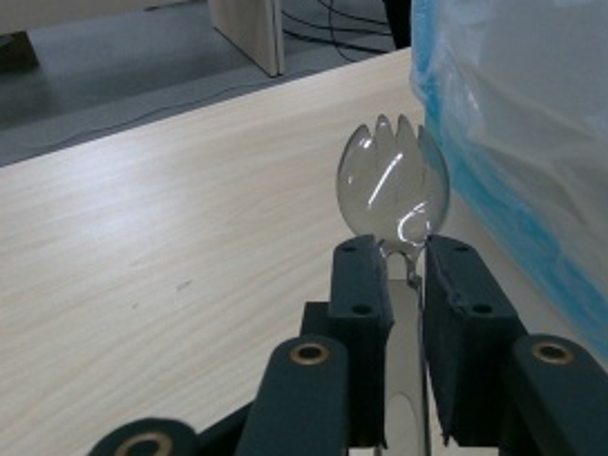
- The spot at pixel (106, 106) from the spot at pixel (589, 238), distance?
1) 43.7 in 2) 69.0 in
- 2) 69.0 in
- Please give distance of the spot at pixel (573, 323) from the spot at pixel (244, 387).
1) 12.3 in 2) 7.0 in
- 2) 7.0 in
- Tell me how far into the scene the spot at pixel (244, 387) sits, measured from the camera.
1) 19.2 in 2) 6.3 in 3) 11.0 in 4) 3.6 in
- 3) 11.0 in
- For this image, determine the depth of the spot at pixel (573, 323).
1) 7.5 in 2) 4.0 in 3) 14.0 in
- 1) 7.5 in
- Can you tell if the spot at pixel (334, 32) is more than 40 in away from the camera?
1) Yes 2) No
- 1) Yes
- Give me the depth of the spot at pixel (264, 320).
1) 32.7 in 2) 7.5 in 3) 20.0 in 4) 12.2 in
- 4) 12.2 in
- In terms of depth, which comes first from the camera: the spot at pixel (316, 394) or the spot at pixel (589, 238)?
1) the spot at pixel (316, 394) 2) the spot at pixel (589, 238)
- 1) the spot at pixel (316, 394)
